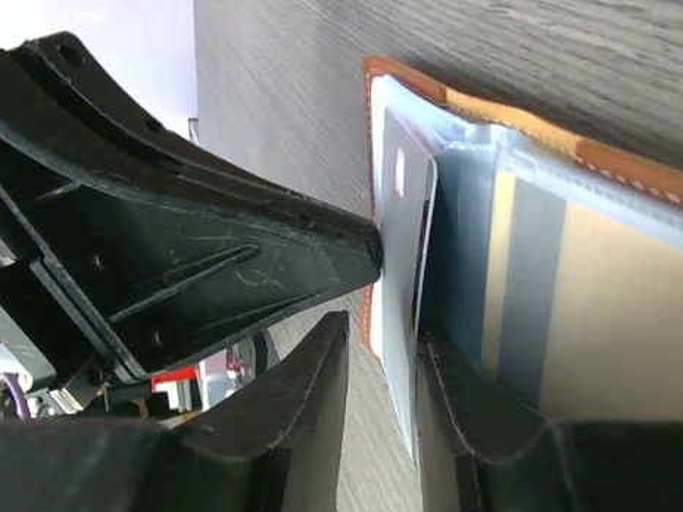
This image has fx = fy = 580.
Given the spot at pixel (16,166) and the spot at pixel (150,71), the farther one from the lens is the spot at pixel (150,71).
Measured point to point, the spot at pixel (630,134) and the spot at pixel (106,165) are 13 cm apart.
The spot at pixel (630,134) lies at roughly 9 cm from the camera.
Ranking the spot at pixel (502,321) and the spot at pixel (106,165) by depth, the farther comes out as the spot at pixel (106,165).
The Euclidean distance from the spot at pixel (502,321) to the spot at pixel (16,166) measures 13 cm.
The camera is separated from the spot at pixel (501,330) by 12 cm.
